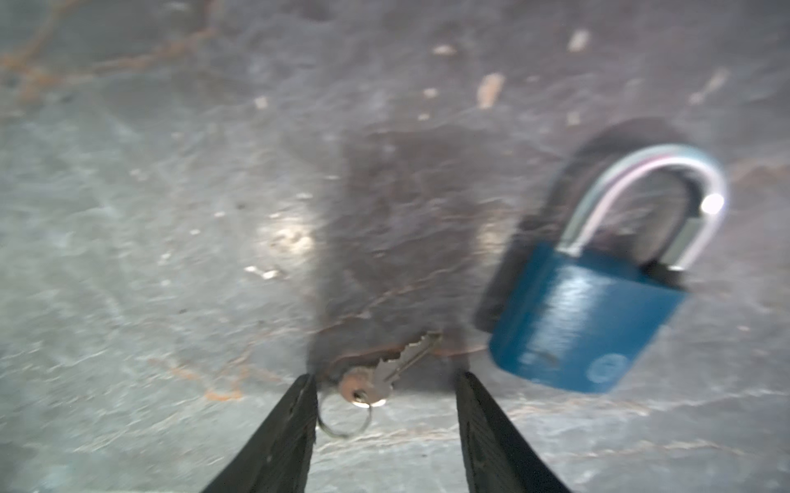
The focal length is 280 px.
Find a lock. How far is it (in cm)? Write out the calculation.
Pixel: (588, 307)
Opposite edges: (564, 229), (671, 313)
Size in the image = √((671 − 564)² + (313 − 229)²) = 136 px
True size ≈ 3.3 cm
Depth = focal length × true size / size in the image = 280 × 3.3 / 136 = 6.8 cm
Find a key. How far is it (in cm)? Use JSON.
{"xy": [366, 384], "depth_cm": 9.9}
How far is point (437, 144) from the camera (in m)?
0.066
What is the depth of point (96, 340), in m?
0.095
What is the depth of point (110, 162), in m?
0.071
